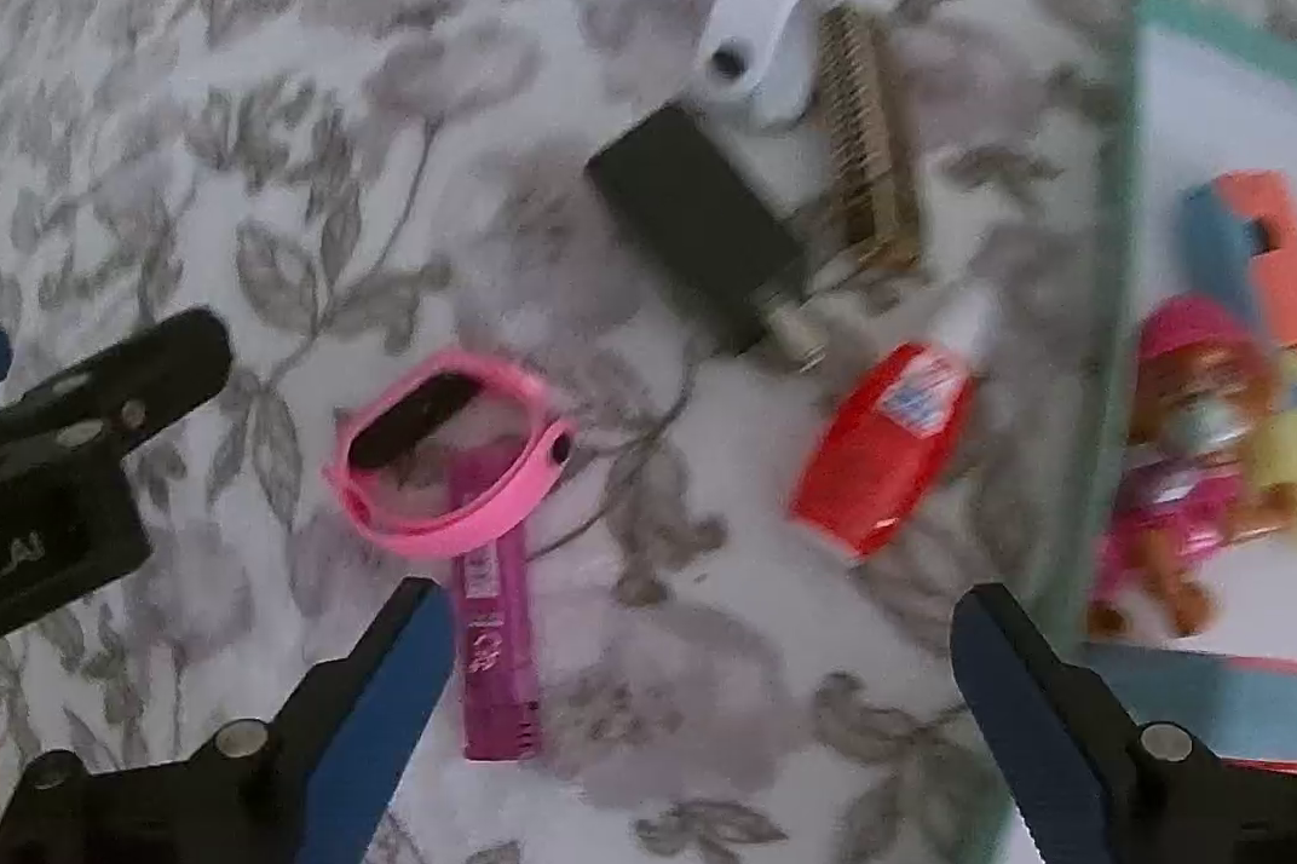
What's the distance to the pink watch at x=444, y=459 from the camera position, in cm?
19.5 centimeters.
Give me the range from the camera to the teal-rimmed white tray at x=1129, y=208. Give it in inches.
6.5 inches.
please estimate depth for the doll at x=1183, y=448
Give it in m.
0.143 meters.
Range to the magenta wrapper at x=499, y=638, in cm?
17.0 centimeters.
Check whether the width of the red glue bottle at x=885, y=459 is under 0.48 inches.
No.
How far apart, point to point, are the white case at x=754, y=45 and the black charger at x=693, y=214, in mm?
51 millimeters.
